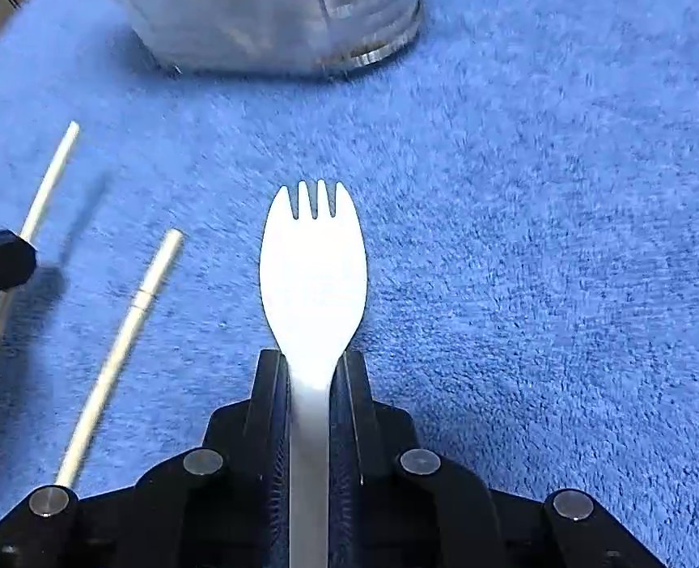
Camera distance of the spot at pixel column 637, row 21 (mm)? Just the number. 185
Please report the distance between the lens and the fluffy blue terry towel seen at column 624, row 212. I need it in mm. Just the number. 160
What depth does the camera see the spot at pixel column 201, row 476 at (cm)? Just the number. 7.5
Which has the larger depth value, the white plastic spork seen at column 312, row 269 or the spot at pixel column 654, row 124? spot at pixel column 654, row 124
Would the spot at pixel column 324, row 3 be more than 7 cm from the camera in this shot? yes
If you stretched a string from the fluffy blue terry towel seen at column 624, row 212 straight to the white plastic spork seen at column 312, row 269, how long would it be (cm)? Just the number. 11.4
